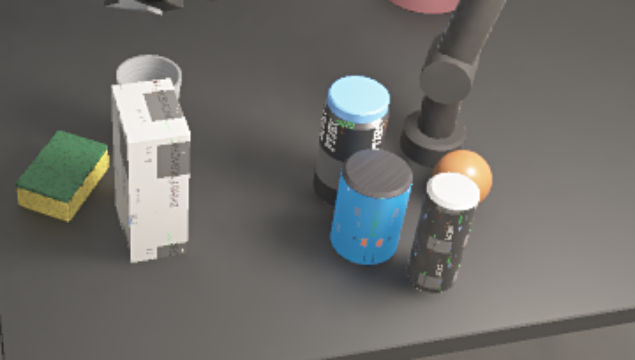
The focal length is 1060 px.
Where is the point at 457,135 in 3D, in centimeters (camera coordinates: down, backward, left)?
(-5.3, -127.3, -16.6)

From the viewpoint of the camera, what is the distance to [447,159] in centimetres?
120.3

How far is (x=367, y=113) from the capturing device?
1116mm

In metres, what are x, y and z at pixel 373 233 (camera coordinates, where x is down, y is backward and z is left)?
(0.057, -1.114, -0.058)

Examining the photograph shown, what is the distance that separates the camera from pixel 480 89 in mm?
1400

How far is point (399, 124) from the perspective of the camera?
4.368 ft

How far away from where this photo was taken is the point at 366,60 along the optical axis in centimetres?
142.0

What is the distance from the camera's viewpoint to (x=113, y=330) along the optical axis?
105.2 cm

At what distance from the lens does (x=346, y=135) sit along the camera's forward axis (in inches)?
44.57

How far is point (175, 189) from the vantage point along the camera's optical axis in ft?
3.492

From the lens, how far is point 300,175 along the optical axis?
124.5 cm
